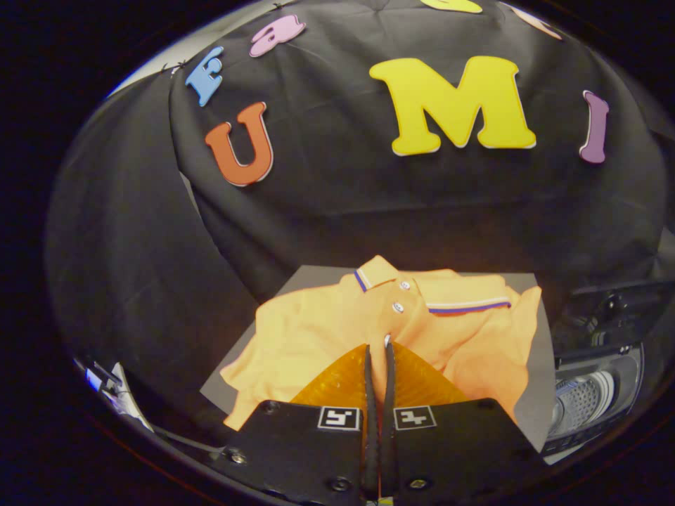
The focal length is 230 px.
pixel [354, 263] camera depth (cm):
76
distance camera to pixel [519, 280] (cm):
22
line length pixel [444, 120] to pixel [354, 263] (cm):
57
